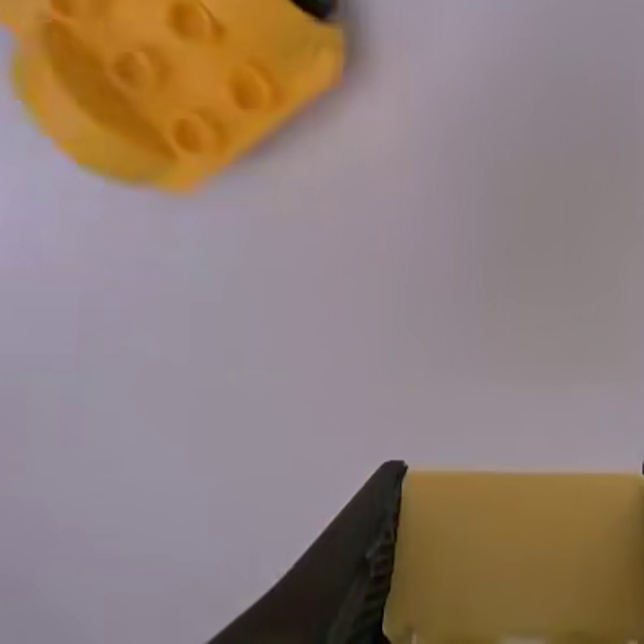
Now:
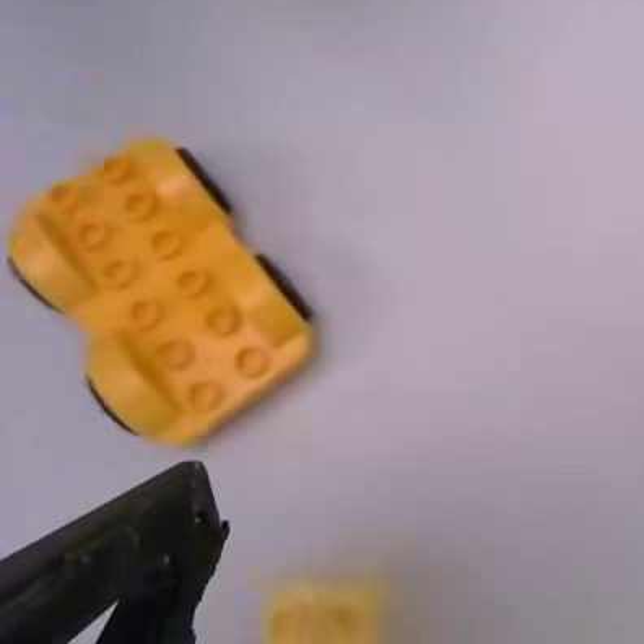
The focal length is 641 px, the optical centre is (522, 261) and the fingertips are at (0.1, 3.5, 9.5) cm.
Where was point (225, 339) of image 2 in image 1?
[207, 52]
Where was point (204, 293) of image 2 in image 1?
out of view
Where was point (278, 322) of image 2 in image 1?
[279, 32]
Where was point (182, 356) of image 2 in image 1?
[154, 73]
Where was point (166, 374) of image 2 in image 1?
[137, 102]
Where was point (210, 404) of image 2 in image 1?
[211, 144]
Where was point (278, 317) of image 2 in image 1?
[277, 23]
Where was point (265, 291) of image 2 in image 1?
out of view
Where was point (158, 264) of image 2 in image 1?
out of view
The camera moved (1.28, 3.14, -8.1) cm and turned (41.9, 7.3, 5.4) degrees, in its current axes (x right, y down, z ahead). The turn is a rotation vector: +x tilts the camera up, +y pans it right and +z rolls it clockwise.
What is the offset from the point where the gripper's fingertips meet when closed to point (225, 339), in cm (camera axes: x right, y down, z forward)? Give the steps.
In image 1: (207, 52)
Lens distortion: small
Corrected for the turn = (207, 52) rotated by (-41.9, -7.3, -5.4) degrees = (76, 589)
Parallax in y = 589 - 339 = 250 px
Pixels from centre = 589 - 261 = 328 px
Depth = (focal length * move down - pixels from centre * move ahead) / parallax = (641 * 3.14 - 328 * (-8.1)) / 250 = (2012.74 - (-2656.8)) / 250 = 4669.54 / 250 = 18.7 cm
Right of the camera = (x - centre x) * depth / focal length = (225 - 522) * 18.7 / 641 = -8.7 cm
Down from the camera = (y - centre y) * depth / focal length = (339 - 261) * 18.7 / 641 = 2.3 cm
From the fingertips = (right, down, depth) - fingertips = (-8.7, 2.3, 18.7) - (0.1, 3.5, 9.5) = (-8.8, -1.2, 9.2) cm
Would the fingertips close on that exact spot? no
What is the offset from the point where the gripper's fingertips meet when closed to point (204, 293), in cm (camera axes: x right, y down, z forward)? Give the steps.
In image 1: out of view, so can't triangulate
Depth ≈ 19.3 cm
Right of the camera = (x - centre x) * depth / focal length = (204 - 522) * 19.3 / 641 = -9.6 cm
Down from the camera = (y - centre y) * depth / focal length = (293 - 261) * 19.3 / 641 = 1.0 cm
From the fingertips = (right, down, depth) - fingertips = (-9.6, 1.0, 19.3) - (0.1, 3.5, 9.5) = (-9.7, -2.5, 9.8) cm
Would the fingertips close on that exact spot? no
